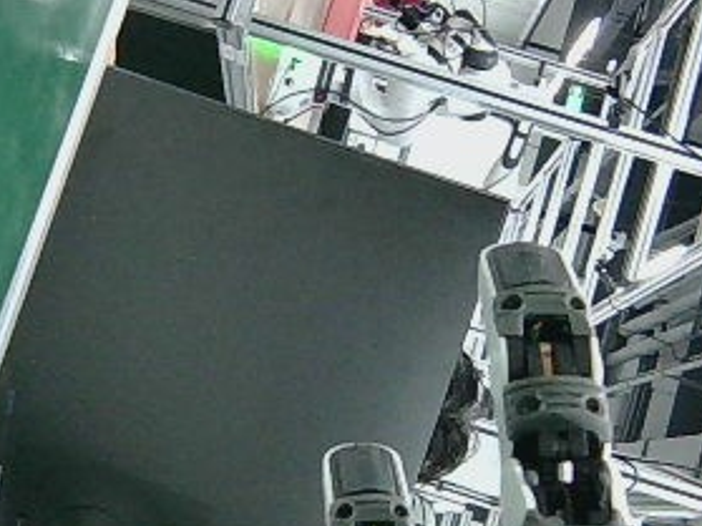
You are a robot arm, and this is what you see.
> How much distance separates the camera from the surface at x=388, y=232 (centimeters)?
57.9 cm.
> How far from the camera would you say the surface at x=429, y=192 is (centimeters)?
57.2 cm.
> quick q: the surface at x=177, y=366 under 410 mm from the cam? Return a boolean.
false
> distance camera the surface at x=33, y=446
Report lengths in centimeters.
It's roughly 65.4 cm from the lens.
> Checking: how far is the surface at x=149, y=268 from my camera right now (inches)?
Roughly 24.0 in from the viewpoint.
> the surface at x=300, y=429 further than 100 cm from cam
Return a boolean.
false
